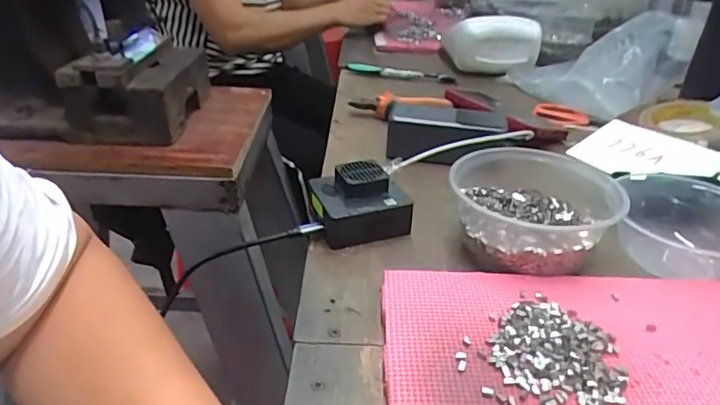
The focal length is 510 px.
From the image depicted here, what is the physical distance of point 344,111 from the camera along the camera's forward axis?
0.732 metres

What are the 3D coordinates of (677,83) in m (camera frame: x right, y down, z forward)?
(0.513, -0.193, 0.832)

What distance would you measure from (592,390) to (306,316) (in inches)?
7.50

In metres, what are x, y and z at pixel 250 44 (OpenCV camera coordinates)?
(-0.234, -0.338, 1.103)

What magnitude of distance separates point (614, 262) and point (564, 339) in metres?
0.156

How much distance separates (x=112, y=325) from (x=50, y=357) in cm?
3.6

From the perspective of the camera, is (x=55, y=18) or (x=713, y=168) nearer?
(x=713, y=168)

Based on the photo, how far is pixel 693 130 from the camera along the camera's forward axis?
0.627m

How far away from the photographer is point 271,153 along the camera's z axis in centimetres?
94.7

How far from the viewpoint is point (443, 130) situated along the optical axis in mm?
574

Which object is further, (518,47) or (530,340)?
(518,47)

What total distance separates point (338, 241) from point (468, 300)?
0.136 metres

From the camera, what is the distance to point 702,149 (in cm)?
58.1

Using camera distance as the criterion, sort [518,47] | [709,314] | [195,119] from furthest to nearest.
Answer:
[518,47], [195,119], [709,314]

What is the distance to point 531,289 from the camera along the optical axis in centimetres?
37.7

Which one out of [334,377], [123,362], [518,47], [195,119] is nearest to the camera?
[123,362]

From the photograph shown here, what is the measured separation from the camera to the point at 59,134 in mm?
679

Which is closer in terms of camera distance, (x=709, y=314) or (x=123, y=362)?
(x=123, y=362)

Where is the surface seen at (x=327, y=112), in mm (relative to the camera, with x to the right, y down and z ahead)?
(-65, -179, 1022)

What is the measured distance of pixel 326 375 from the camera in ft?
1.069

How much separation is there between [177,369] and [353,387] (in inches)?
4.15

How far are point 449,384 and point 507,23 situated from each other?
758mm

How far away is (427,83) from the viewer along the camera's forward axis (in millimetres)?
860
